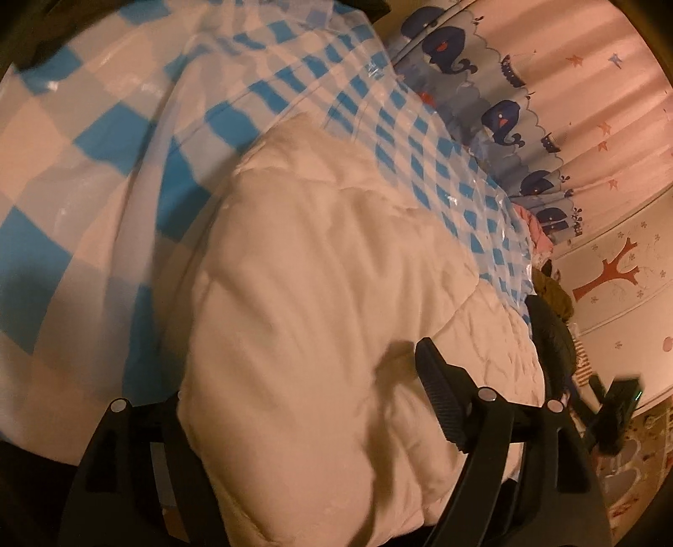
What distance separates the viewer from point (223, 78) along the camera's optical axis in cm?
18.4

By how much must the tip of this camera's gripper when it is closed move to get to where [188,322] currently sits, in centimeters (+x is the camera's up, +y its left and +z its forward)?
(0.9, 7.7, -1.1)

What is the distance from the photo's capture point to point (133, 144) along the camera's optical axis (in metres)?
0.114

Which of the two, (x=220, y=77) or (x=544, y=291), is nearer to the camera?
(x=220, y=77)

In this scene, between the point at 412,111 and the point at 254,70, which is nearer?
the point at 254,70

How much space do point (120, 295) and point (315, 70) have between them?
20.07 inches

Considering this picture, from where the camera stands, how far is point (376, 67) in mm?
551

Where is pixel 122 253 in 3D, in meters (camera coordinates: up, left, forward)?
(0.010, 0.102, 0.093)

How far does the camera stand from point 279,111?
0.275 metres

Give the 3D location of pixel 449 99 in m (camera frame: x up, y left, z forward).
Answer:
(0.740, -0.487, 0.838)

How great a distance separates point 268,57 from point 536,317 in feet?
3.305

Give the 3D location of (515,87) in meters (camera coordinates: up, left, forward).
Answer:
(0.793, -0.763, 0.674)

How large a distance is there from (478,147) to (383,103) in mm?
605

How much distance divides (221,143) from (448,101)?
42.37 inches

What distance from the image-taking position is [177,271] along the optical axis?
127mm

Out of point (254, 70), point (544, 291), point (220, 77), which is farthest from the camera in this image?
point (544, 291)

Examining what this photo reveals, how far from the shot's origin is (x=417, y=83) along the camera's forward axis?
833 mm

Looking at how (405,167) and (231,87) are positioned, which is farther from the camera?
(405,167)

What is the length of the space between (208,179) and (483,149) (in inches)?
46.61

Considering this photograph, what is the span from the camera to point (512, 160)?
95.7 centimetres

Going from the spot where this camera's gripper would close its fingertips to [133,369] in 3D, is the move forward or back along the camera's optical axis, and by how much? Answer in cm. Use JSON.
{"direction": "back", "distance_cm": 4.7}

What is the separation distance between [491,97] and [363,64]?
2.212ft

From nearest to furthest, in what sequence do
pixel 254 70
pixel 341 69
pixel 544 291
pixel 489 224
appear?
pixel 254 70, pixel 341 69, pixel 489 224, pixel 544 291

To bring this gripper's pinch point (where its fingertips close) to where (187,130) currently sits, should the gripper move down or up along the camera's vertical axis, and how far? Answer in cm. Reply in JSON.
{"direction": "up", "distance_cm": 13.9}

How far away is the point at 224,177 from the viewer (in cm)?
18.1

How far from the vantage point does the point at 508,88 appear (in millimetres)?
695

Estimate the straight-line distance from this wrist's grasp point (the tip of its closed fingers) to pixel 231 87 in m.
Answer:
0.263
